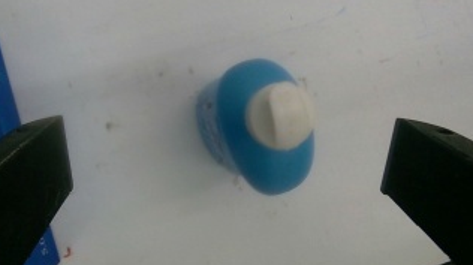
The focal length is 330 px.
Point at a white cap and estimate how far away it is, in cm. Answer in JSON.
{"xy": [280, 111], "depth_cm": 14.9}
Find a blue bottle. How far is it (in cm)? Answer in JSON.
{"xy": [253, 108], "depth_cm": 15.7}
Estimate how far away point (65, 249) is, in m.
0.33
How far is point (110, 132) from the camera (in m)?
0.34
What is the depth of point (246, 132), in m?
0.17
